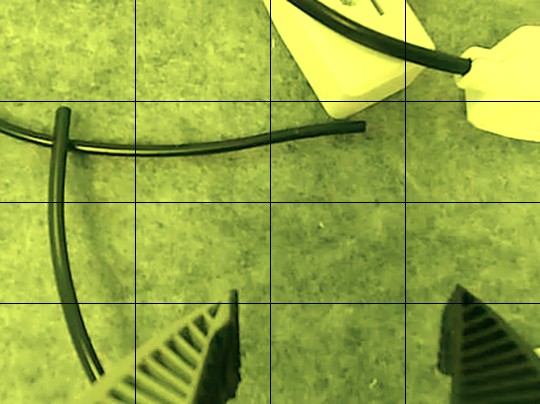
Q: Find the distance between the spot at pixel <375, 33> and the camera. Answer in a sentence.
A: The camera sees the spot at pixel <375, 33> at a depth of 13.9 cm.
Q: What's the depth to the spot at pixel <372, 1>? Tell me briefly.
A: The spot at pixel <372, 1> sits 14.6 cm from the camera.
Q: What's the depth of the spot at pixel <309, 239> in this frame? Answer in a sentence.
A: The estimated depth of the spot at pixel <309, 239> from the camera is 15.5 cm.
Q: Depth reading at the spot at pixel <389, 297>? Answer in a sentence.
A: From the viewpoint of this photo, the spot at pixel <389, 297> is 15.6 cm away.
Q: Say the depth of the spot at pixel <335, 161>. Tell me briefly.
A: The depth of the spot at pixel <335, 161> is 15.8 cm.
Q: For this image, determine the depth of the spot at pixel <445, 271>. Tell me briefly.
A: The depth at the spot at pixel <445, 271> is 15.8 cm.
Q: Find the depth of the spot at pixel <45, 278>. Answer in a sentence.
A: The spot at pixel <45, 278> has a depth from the camera of 14.8 cm.
